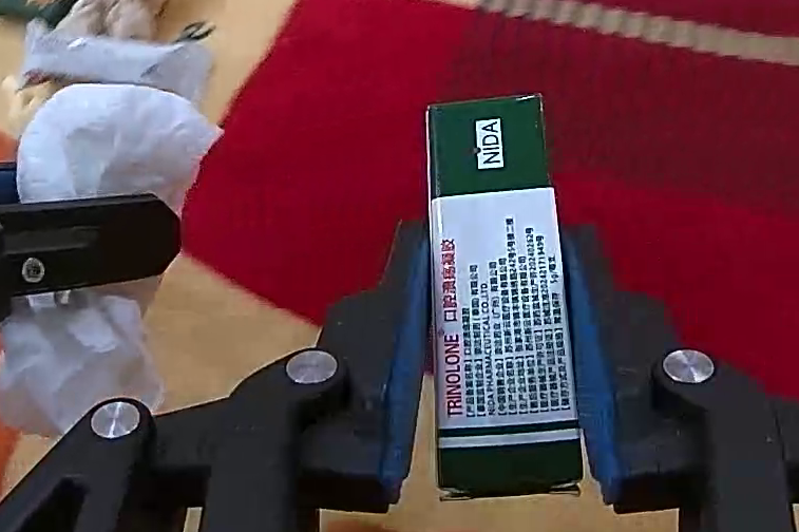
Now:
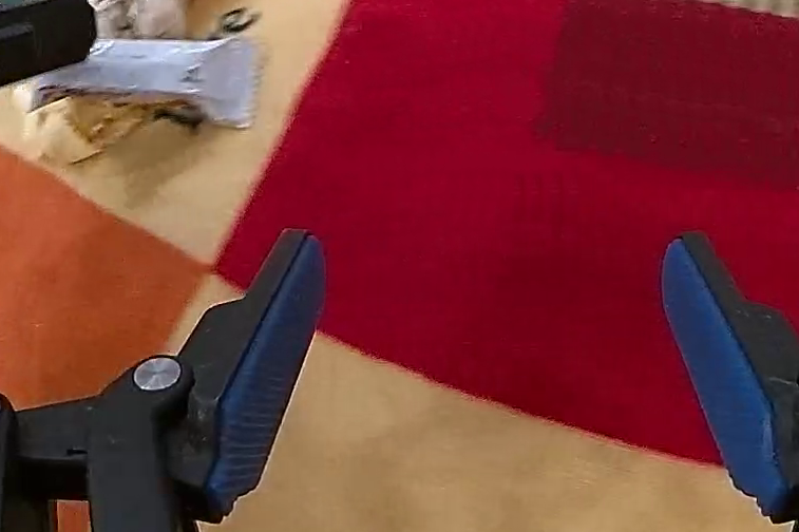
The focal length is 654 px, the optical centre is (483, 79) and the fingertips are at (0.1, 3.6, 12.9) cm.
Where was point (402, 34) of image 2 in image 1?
[329, 48]
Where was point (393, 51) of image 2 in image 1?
[319, 61]
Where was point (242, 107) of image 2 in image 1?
[191, 100]
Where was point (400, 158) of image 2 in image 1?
[314, 148]
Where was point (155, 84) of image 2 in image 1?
[121, 76]
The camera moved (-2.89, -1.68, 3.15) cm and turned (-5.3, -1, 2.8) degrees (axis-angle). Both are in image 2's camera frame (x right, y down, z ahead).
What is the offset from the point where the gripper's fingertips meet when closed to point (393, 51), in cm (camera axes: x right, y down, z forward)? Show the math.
In image 1: (319, 61)
Lens distortion: small
Corrected for the turn = (319, 61) rotated by (5.3, 1, -2.8) degrees = (328, 8)
Parallax in x = 328 - 393 = -65 px
Pixels from centre = 328 - 483 = -155 px
Depth = (focal length * move right - pixels from centre * move ahead) / parallax = (654 * (-2.89) - (-155) * 3.15) / (-65) = (-1890.06 - (-488.25)) / (-65) = -1401.81 / (-65) = 21.6 cm
Right of the camera = (x - centre x) * depth / focal length = (393 - 483) * 21.6 / 654 = -3.0 cm
Down from the camera = (y - centre y) * depth / focal length = (51 - 79) * 21.6 / 654 = -0.9 cm
From the fingertips = (right, down, depth) - fingertips = (-3.0, -0.9, 21.6) - (0.1, 3.6, 12.9) = (-3.1, -4.5, 8.7) cm
Between the fingers? no
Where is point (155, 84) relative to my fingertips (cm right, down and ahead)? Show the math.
In image 1: (121, 76)
Lens distortion: large, but it mostly cancels out here
Corrected for the turn = (121, 76) rotated by (5.3, 1, -2.8) degrees = (133, 33)
Parallax in y = 33 - 84 = -51 px
Pixels from centre = 33 - 79 = -46 px
Depth = (focal length * move down - pixels from centre * move ahead) / parallax = (654 * (-1.68) - (-46) * 3.15) / (-51) = (-1098.72 - (-144.9)) / (-51) = -953.82 / (-51) = 18.7 cm
Right of the camera ~ -10.3 cm
Down from the camera ~ 0.2 cm
From the fingertips = (right, down, depth) - fingertips = (-10.3, 0.2, 18.7) - (0.1, 3.6, 12.9) = (-10.4, -3.4, 5.8) cm
Between the fingers? no
